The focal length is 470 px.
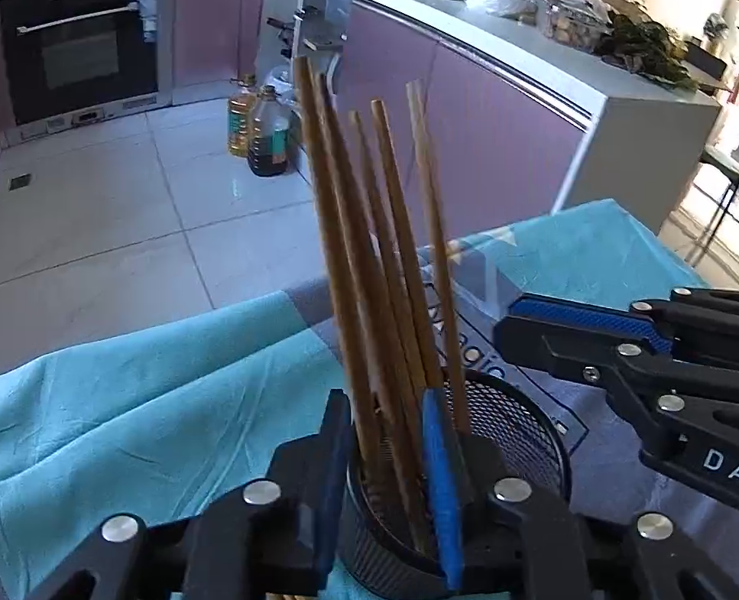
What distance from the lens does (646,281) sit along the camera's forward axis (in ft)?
1.326

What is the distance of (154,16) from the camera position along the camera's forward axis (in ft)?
5.322

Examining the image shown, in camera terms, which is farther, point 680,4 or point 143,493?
point 680,4

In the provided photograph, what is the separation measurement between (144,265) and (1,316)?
48.9 centimetres

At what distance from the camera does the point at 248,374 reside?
0.274m

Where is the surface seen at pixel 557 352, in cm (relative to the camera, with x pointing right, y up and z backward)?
(6.0, -1.7, -14.2)

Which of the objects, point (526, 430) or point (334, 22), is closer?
point (526, 430)

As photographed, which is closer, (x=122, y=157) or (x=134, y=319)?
(x=134, y=319)

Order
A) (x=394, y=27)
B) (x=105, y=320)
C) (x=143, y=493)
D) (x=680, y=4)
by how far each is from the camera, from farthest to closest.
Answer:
(x=680, y=4)
(x=105, y=320)
(x=394, y=27)
(x=143, y=493)

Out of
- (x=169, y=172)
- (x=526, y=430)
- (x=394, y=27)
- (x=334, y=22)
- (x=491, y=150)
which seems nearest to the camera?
(x=526, y=430)

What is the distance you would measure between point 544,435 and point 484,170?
30.20 inches

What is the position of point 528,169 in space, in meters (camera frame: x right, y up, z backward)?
(0.276, 0.226, -0.765)

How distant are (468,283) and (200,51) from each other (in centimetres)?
208.2

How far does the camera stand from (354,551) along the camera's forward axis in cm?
18.8

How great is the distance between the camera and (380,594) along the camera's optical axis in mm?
197

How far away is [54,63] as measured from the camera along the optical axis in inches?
59.76

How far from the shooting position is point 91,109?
1773 mm

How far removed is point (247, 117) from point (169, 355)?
1.517 meters

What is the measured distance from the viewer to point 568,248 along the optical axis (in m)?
0.421

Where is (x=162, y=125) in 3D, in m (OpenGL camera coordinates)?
(-0.939, 0.774, -1.872)

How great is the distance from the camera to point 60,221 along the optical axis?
1364 mm

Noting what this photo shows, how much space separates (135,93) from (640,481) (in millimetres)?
2303

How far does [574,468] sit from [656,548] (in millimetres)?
219
